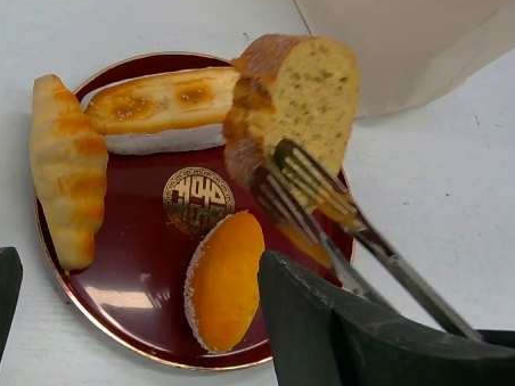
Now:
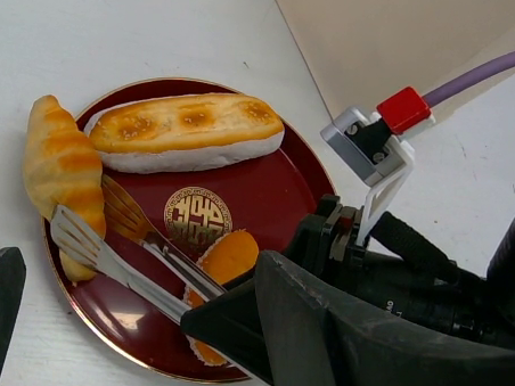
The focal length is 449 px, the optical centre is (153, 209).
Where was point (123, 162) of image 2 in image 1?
[118, 144]
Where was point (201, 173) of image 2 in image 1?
[200, 152]
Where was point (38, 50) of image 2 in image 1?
[25, 28]
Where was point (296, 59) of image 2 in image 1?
[299, 28]
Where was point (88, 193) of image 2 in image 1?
[81, 179]
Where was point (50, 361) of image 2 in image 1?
[50, 353]
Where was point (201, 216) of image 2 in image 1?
[201, 198]
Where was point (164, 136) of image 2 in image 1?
[161, 114]
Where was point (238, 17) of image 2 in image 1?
out of view
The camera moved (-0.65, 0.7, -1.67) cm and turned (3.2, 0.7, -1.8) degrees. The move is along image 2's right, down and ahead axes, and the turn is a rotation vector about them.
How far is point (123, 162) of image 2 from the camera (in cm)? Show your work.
In image 1: (118, 144)
Lens distortion: small
Corrected for the turn = (118, 144) rotated by (-3.2, -0.7, 1.8) degrees = (114, 168)
Disparity in x = 114 - 123 = -9 px, too small to triangulate
Depth by eye ~ 41.6 cm
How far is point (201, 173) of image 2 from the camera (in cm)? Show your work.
In image 1: (200, 152)
Lens distortion: small
Corrected for the turn = (200, 152) rotated by (-3.2, -0.7, 1.8) degrees = (196, 179)
Disparity in y = 179 - 173 = 6 px, too small to triangulate
Depth by eye ~ 46.0 cm
